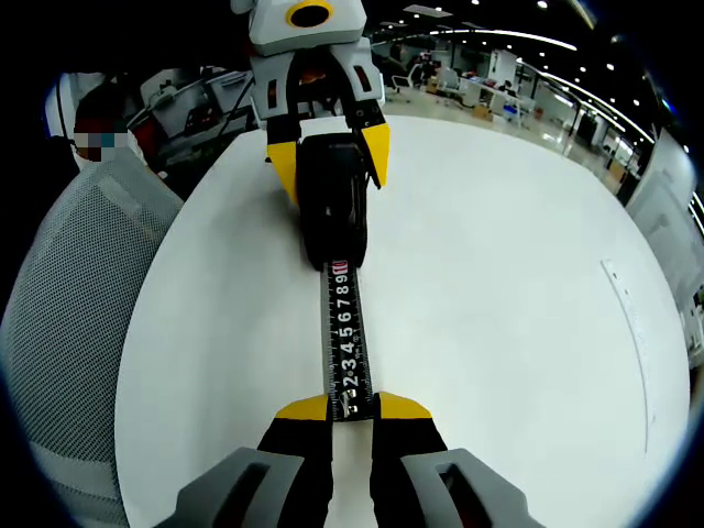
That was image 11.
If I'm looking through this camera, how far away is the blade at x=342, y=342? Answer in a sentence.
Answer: The distance from the camera to the blade at x=342, y=342 is 130 mm.
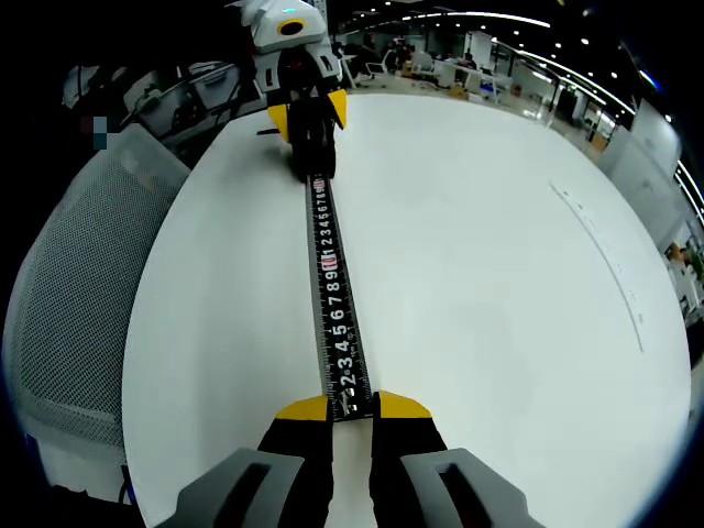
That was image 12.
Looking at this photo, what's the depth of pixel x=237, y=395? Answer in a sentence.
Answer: Relative to the camera, pixel x=237, y=395 sits at a depth of 122 mm.
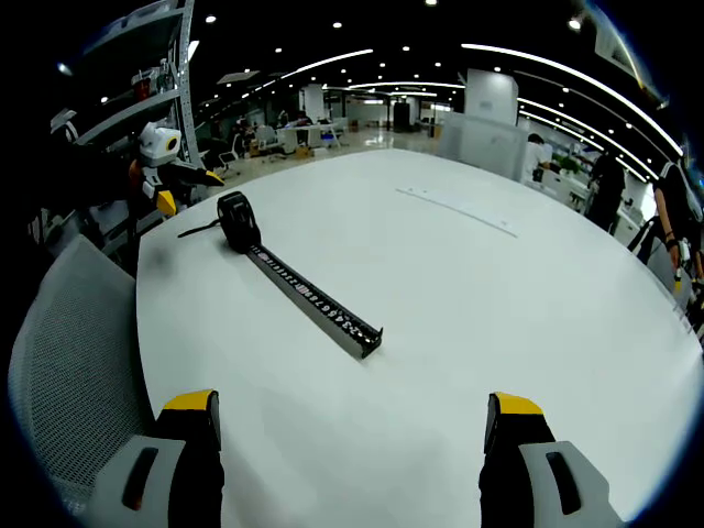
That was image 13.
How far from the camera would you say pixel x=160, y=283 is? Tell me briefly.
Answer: The camera's distance to pixel x=160, y=283 comes out to 268 mm.
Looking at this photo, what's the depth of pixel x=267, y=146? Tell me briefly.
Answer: Along the camera's viewing axis, pixel x=267, y=146 is 3432 mm out.
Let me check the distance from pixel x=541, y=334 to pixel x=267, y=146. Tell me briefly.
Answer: As the crow flies, pixel x=541, y=334 to pixel x=267, y=146 is 4399 mm.
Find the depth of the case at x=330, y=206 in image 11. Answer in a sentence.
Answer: The case at x=330, y=206 in image 11 appears at a camera distance of 146 mm.
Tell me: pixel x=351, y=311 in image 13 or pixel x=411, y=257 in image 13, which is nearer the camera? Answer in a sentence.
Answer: Comparing how far pixel x=351, y=311 in image 13 and pixel x=411, y=257 in image 13 are from the camera, the nearer is pixel x=351, y=311 in image 13.
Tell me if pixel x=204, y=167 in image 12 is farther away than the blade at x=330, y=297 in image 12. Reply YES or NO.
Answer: YES
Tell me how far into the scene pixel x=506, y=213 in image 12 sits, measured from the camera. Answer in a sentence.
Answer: Looking through the camera, pixel x=506, y=213 in image 12 is about 208 mm away.
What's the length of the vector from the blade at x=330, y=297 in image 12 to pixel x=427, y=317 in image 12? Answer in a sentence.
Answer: From the blade at x=330, y=297 in image 12 to pixel x=427, y=317 in image 12 it is 66 mm.
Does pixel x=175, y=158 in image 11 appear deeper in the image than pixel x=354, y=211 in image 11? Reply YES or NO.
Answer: YES
